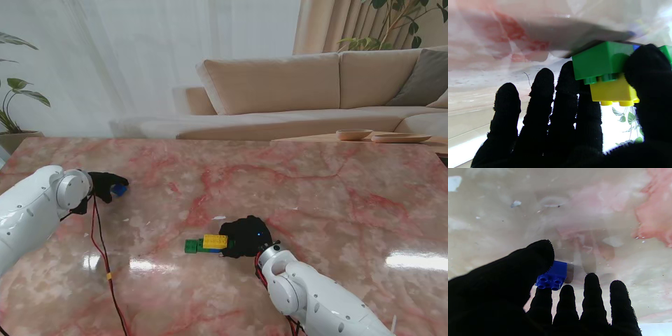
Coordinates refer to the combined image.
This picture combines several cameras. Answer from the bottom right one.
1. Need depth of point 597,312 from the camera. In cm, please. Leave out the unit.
11.4
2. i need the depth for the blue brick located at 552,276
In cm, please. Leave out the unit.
14.7
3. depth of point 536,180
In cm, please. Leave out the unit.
9.3
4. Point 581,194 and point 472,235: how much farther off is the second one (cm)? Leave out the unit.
3.0
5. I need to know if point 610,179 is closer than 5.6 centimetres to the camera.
No
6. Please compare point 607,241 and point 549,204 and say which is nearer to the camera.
point 549,204
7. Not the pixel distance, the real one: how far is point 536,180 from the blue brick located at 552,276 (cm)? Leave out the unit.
9.6
